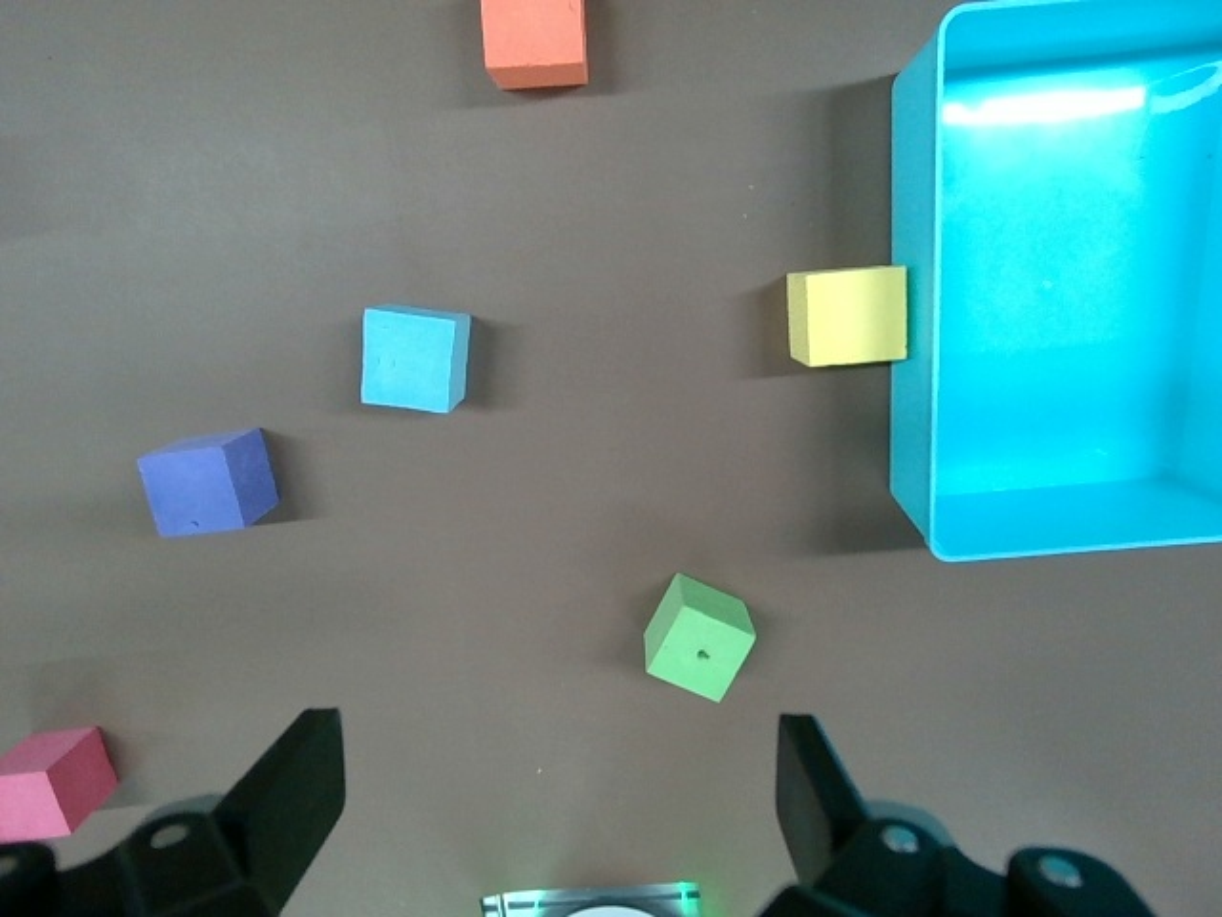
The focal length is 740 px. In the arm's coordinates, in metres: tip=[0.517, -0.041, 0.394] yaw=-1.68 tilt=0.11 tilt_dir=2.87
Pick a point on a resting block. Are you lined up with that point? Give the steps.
Resting block: at (701, 631)
Where the gripper would land: (605, 420)
Error right in the picture ~ 0.068 m
Error up in the picture ~ -0.145 m
Picture right, in the arm's axes = (cos(yaw), sin(yaw)) = (cos(-1.68), sin(-1.68)) = (-0.109, -0.994)
Picture up, in the arm's axes = (-sin(yaw), cos(yaw)) = (0.994, -0.109)
Move = error right * picture right + error up * picture up = 0.068 * (-0.109, -0.994) + (-0.145) * (0.994, -0.109) = (-0.152, -0.052) m
Target = tip + move = (0.517, -0.041) + (-0.152, -0.052) = (0.365, -0.093) m
Length of the move = sqrt((-0.152)**2 + (-0.052)**2) = 0.161 m
Lined up (within 0.02 m)? 0.161 >= 0.02, so no
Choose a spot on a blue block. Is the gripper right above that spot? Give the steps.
Blue block: at (205, 482)
Where the gripper would land: (605, 420)
Error right in the picture ~ -0.275 m
Error up in the picture ~ -0.031 m
Picture right, in the arm's axes = (cos(yaw), sin(yaw)) = (cos(-1.68), sin(-1.68)) = (-0.109, -0.994)
Picture up, in the arm's axes = (-sin(yaw), cos(yaw)) = (0.994, -0.109)
Move = error right * picture right + error up * picture up = -0.275 * (-0.109, -0.994) + (-0.031) * (0.994, -0.109) = (-0.001, 0.277) m
Target = tip + move = (0.517, -0.041) + (-0.001, 0.277) = (0.516, 0.236) m
Length of the move = sqrt((-0.001)**2 + 0.277**2) = 0.277 m
Lined up (within 0.02 m)? 0.277 >= 0.02, so no
